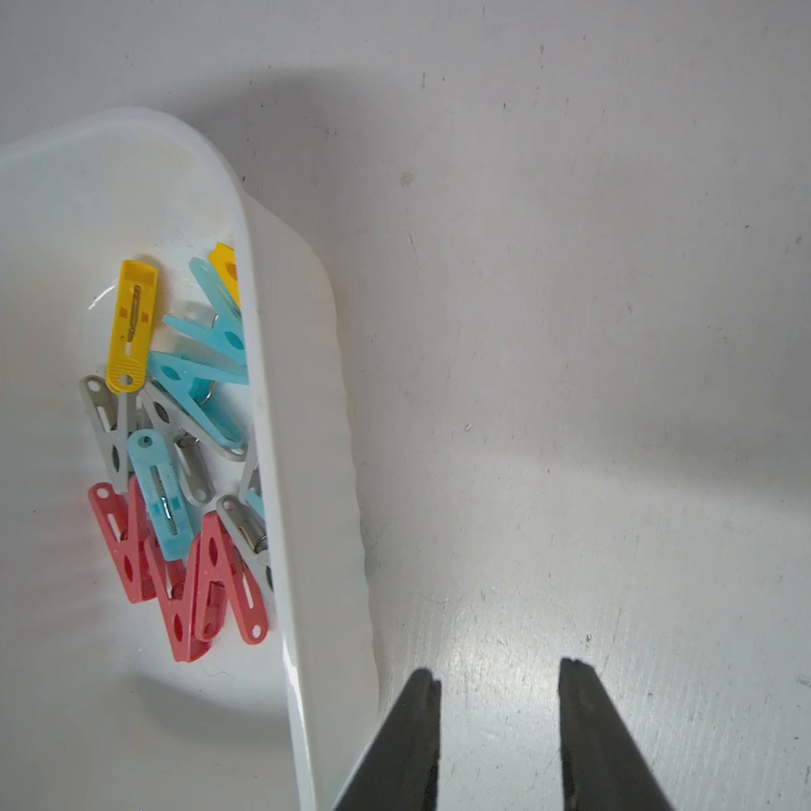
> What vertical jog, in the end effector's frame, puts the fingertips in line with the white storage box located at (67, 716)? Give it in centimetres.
10.6 centimeters down.
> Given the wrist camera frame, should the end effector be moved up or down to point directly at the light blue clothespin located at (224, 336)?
Up.
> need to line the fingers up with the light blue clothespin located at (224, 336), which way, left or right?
Left.
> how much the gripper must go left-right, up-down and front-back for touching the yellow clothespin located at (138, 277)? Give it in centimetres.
14.2 centimeters to the left, 4.9 centimeters up, 14.0 centimeters forward.
